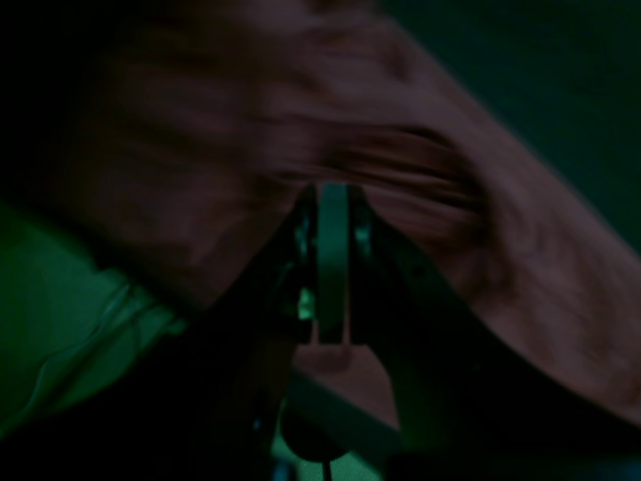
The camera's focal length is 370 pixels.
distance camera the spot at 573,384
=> 9.1 in
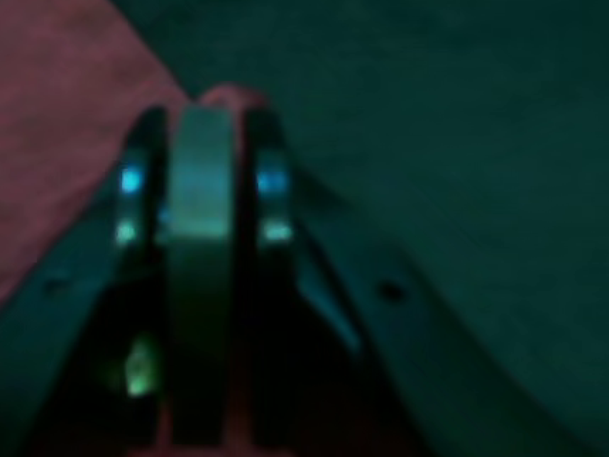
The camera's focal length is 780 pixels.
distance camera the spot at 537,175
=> 8.5 in
